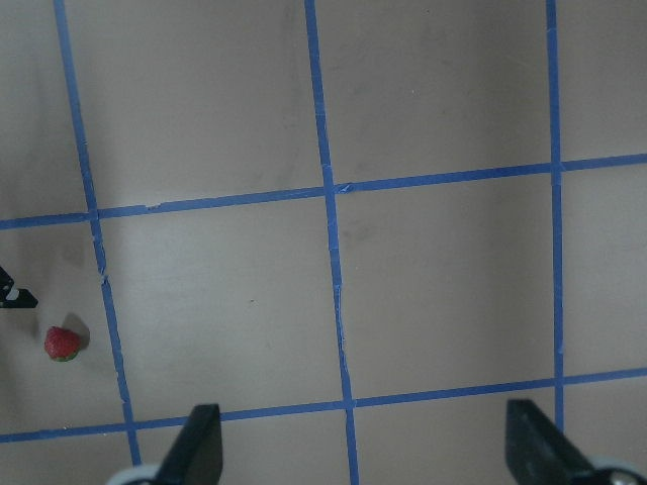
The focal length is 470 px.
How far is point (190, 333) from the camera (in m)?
0.51
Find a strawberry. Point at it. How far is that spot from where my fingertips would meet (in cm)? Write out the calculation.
Where the fingertips would meet: at (360, 412), depth ≈ 16.0 cm
Strawberry: at (62, 343), depth ≈ 47.8 cm
Ahead = object depth − fingertip depth = 47.8 − 16.0 = 31.8 cm
Right of the fingertips ≈ -28.0 cm
Down from the fingertips ≈ 4.4 cm
Distance = √(ahead² + right² + down²) = √(31.8² + (-28.0)² + 4.4²) = 42.6 cm
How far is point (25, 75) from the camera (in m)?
0.46
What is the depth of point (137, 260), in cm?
49.1
